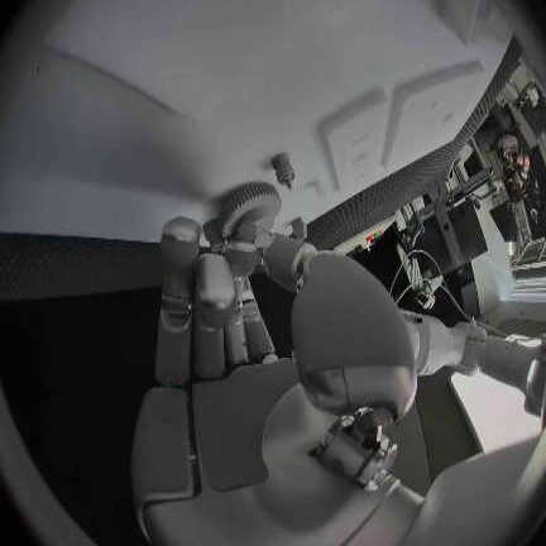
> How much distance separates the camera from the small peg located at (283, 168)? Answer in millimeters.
Depth: 109 mm.
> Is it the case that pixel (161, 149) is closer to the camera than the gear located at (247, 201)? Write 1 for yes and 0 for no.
1
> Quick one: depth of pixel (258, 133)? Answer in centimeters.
Close to 8.7 cm.
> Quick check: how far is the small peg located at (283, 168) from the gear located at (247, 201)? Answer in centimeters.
Straight line: 3.4 cm.
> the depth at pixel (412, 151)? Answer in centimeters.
Its depth is about 15.1 cm.
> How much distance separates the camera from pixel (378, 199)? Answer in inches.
Around 11.9 in.
